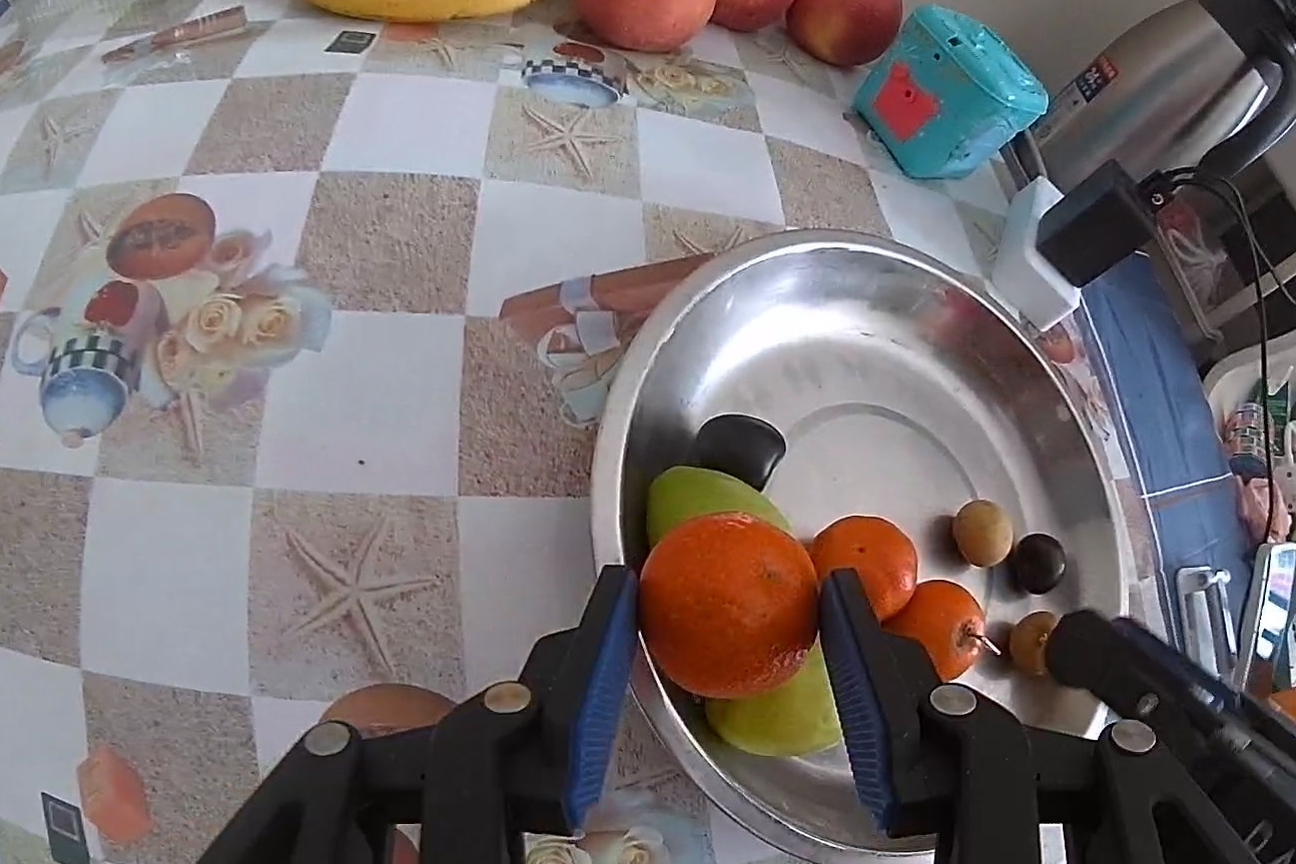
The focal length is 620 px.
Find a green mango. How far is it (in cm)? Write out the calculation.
Location: (680, 494)
Endpoints: (646, 508), (763, 495)
Size in the image = sqrt((763 - 646)^2 + (508 - 495)^2) = 118 px
Physical size ≈ 3.4 cm
Depth = focal length * physical size / size in the image = 620 * 3.4 / 118 = 17.9 cm
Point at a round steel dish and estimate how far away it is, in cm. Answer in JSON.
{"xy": [908, 398], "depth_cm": 25.7}
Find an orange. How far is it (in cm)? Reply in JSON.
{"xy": [724, 589], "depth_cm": 11.1}
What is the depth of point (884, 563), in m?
0.183
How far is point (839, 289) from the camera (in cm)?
24.2
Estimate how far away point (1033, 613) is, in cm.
22.4
